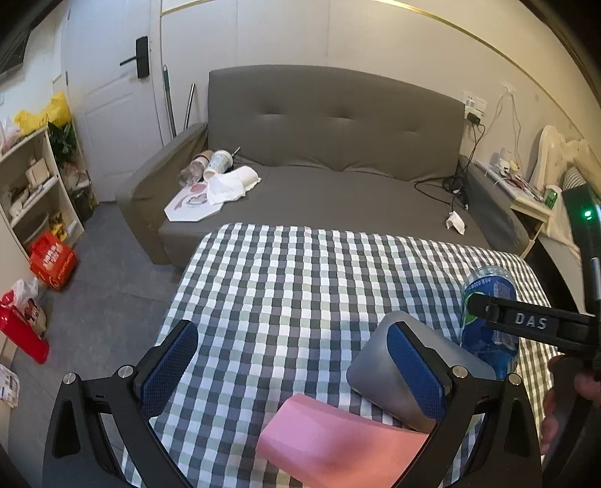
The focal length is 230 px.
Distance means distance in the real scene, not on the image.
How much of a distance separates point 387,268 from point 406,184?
779 mm

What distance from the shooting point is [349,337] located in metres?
0.200

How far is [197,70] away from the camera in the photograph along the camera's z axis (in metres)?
0.753

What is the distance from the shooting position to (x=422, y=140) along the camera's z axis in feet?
2.629

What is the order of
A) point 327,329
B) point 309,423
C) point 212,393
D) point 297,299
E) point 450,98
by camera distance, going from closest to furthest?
point 309,423, point 212,393, point 327,329, point 297,299, point 450,98

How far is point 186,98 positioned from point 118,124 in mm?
536

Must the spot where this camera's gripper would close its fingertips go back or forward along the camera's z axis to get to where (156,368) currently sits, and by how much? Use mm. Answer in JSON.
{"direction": "back", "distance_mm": 64}

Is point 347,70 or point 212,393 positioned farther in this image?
point 347,70

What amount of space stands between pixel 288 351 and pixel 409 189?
2.933 feet

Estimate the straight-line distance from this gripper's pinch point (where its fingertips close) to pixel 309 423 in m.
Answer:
0.065

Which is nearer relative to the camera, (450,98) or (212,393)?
(212,393)

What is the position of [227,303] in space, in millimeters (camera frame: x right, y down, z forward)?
(-64, 46, 221)

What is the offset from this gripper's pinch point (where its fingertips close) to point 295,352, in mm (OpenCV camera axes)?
(3, 47, 58)

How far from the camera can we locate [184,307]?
21.3 centimetres

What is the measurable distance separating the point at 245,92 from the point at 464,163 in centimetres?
102.4

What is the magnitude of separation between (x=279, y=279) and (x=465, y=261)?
0.270m

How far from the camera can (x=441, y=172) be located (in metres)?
0.862

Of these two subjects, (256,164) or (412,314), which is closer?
(412,314)

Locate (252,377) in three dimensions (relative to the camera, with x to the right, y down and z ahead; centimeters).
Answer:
(-3.2, 9.9, 17.0)

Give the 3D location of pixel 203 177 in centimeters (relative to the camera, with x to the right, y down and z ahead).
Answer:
(-33.3, -30.2, 79.1)

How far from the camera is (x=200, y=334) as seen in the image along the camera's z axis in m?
0.194

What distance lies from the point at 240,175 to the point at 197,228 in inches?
9.83

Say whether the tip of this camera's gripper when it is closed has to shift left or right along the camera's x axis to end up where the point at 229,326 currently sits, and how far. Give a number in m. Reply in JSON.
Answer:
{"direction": "left", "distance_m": 0.058}

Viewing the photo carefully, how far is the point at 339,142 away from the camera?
2.839ft

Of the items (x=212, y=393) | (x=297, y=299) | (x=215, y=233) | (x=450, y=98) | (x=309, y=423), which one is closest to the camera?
(x=309, y=423)

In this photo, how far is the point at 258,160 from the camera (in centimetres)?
93.4

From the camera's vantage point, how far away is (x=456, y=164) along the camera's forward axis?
826mm
